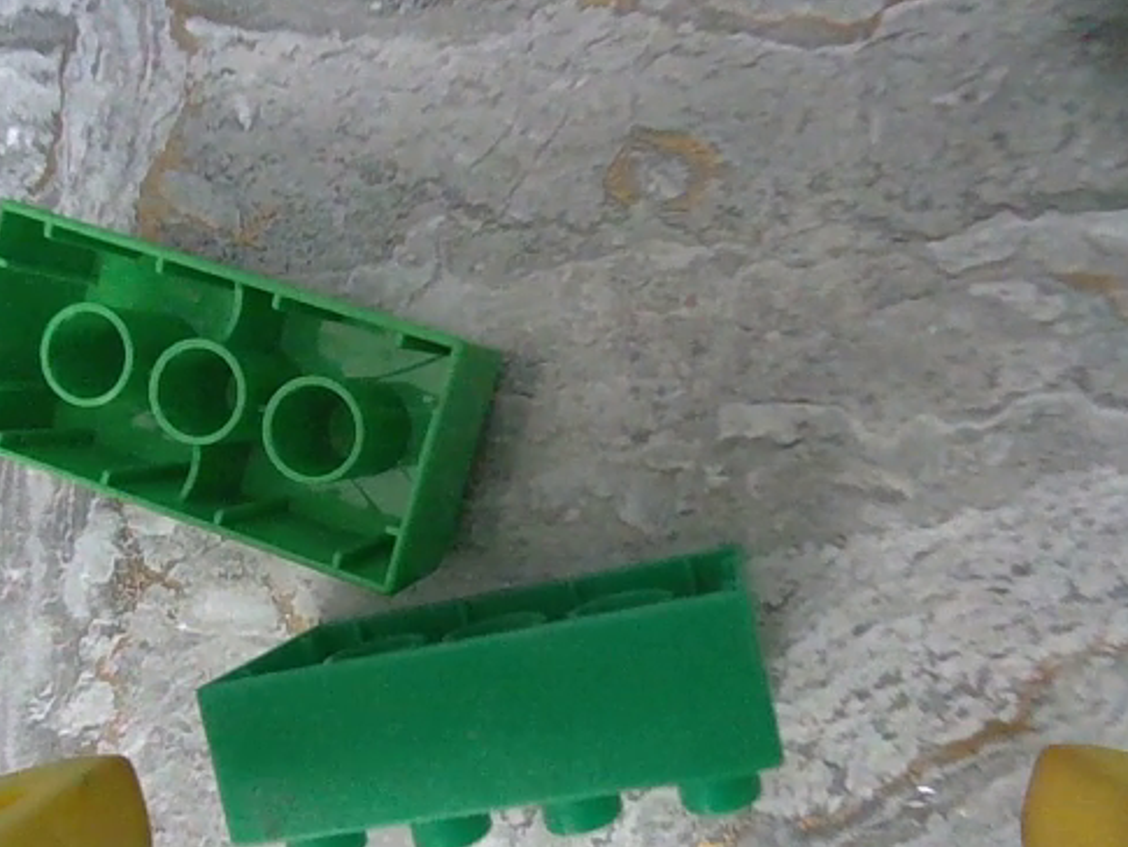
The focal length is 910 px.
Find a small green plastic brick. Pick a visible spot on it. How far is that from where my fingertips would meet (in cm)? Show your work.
Where the fingertips would meet: pixel (587, 796), depth ≈ 9.3 cm
Small green plastic brick: pixel (303, 426), depth ≈ 11.9 cm
Ahead = object depth - fingertip depth = 11.9 - 9.3 = 2.6 cm
Right of the fingertips ≈ -3.7 cm
Down from the fingertips ≈ -3.9 cm
Total distance = √(ahead² + right² + down²) = √(2.6² + (-3.7)² + (-3.9)²) = 6.0 cm
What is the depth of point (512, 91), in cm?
12.5
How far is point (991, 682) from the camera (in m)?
0.119
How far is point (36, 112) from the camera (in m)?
0.137
